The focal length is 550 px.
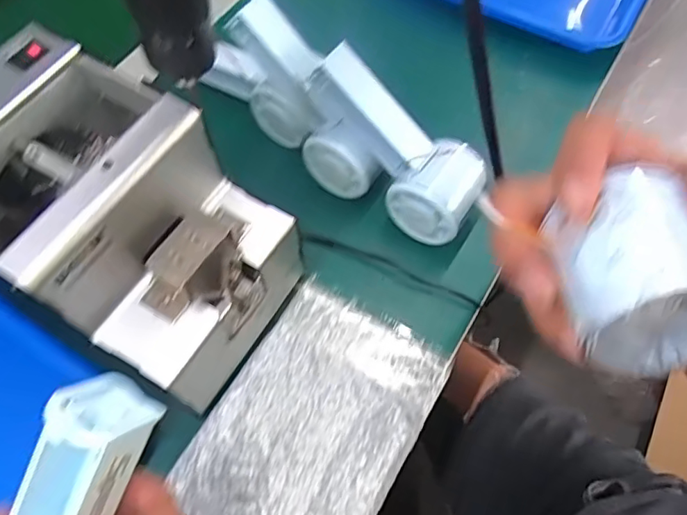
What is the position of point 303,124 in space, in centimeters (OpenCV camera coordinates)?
(-3.1, -10.2, 42.4)

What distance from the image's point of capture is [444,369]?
37.4 cm

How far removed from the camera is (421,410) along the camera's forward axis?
14.14 inches

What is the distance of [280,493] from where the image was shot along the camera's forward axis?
0.34 meters

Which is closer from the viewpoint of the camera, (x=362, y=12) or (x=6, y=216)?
(x=6, y=216)

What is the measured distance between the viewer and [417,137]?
399 millimetres

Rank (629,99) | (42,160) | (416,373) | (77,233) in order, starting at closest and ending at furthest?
(77,233) < (42,160) < (416,373) < (629,99)

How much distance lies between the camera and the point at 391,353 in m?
0.38

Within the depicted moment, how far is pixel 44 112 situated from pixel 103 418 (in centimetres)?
19.2

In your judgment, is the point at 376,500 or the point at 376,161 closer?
the point at 376,500

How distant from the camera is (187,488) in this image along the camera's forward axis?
342 mm

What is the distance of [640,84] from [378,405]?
1.933 feet

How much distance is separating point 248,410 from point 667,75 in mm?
695

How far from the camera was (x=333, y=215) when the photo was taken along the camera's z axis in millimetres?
432

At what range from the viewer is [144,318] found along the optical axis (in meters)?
0.31

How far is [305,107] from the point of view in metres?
0.41

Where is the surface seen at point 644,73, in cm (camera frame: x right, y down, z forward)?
(38.8, -23.7, 69.7)

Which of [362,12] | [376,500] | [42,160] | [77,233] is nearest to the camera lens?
[77,233]

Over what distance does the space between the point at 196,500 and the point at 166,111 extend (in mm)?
229

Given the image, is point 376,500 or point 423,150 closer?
point 376,500

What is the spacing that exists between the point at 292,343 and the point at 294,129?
0.552 feet

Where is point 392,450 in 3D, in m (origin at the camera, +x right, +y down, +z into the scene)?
(0.031, 0.121, 0.344)

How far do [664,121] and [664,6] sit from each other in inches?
5.84
